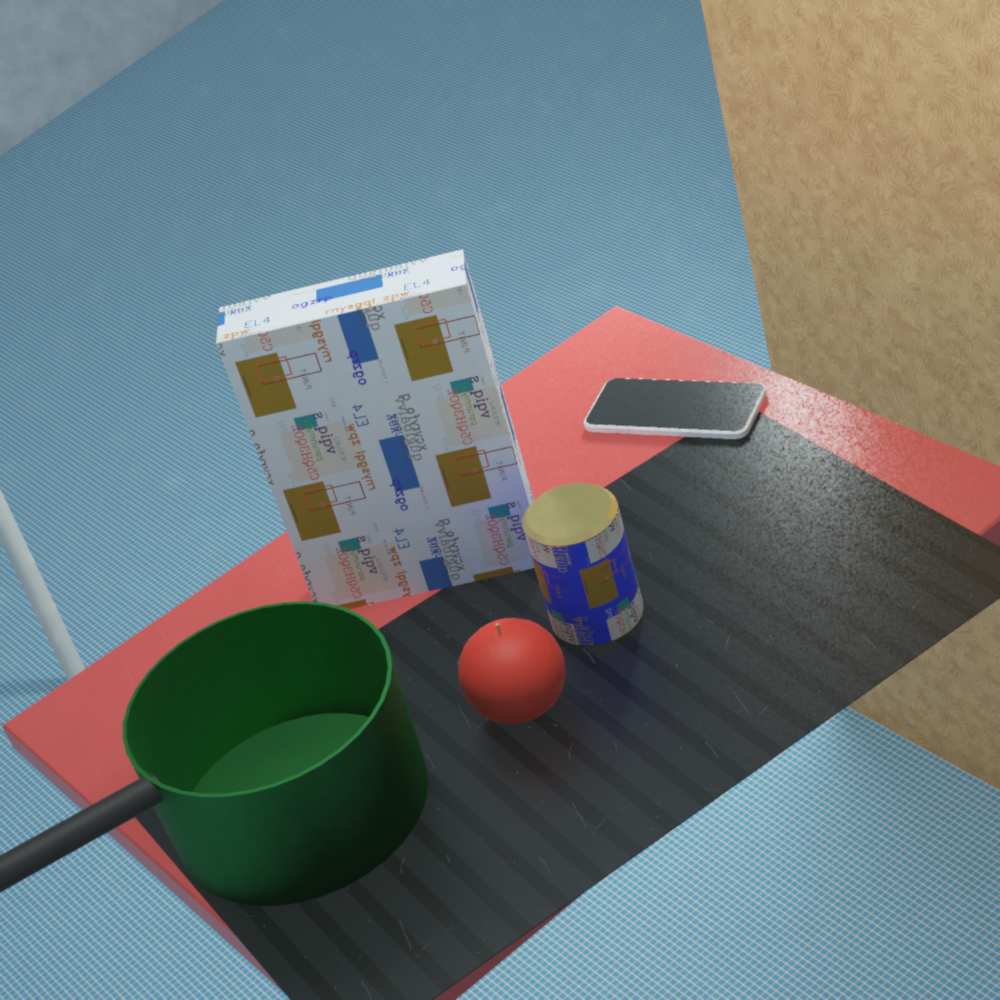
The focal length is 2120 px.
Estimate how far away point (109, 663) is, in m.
1.773
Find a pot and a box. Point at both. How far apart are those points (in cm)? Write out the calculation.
Pot: pixel (256, 733), depth ≈ 165.0 cm
Box: pixel (382, 430), depth ≈ 164.8 cm
Gap across the image ≈ 25.5 cm
Depth gap = 165.0 - 164.8 = 0.2 cm
Distance = sqrt(gap across the image^2 + depth gap^2) = sqrt(25.5^2 + 0.2^2) = 25.5 cm
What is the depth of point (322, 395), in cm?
162.6
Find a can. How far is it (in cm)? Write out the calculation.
Pixel: (583, 564)
Edges: (562, 485), (603, 644)
Span in pixels = sqrt((603 - 562)^2 + (644 - 485)^2) = 164 px
Real span ≈ 12.7 cm
Depth = focal length * real span / span in pixels = 2120 * 12.7 / 164 = 164.2 cm
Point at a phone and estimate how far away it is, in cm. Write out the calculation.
Pixel: (676, 408)
Edges: (593, 405), (758, 411)
Span in pixels = sqrt((758 - 593)^2 + (411 - 405)^2) = 165 px
Real span ≈ 15.3 cm
Depth = focal length * real span / span in pixels = 2120 * 15.3 / 165 = 196.6 cm
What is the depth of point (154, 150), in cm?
413.8
